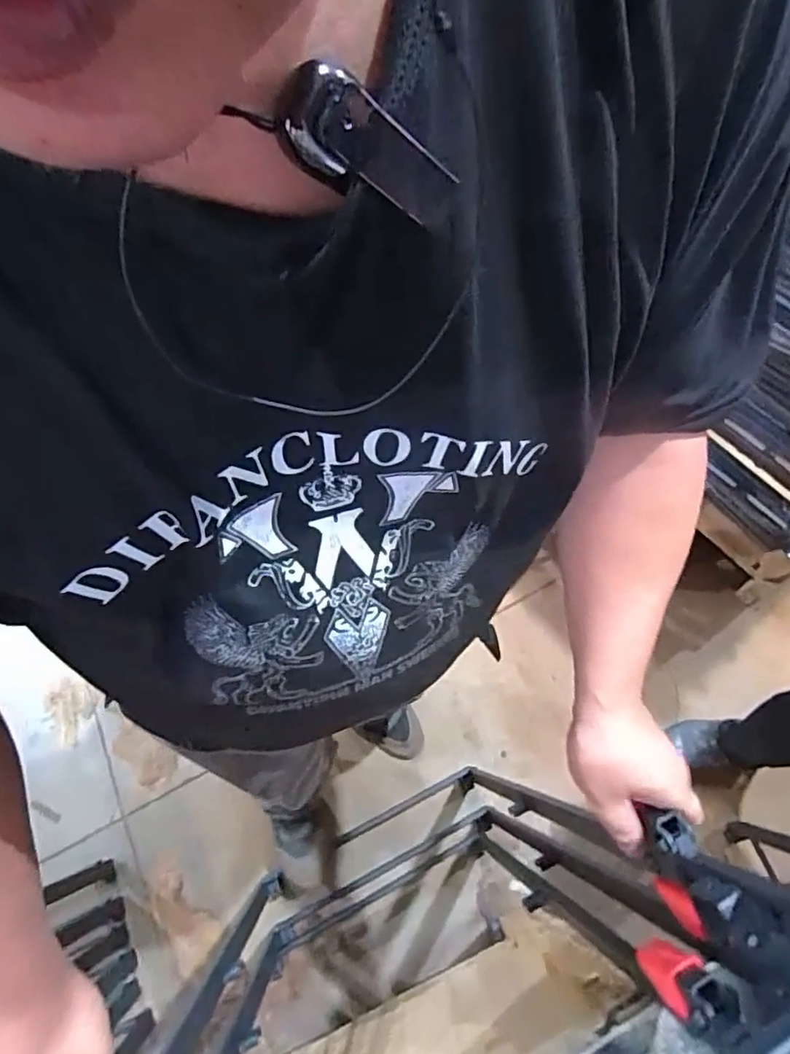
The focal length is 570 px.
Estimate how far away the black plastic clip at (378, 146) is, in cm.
16.2
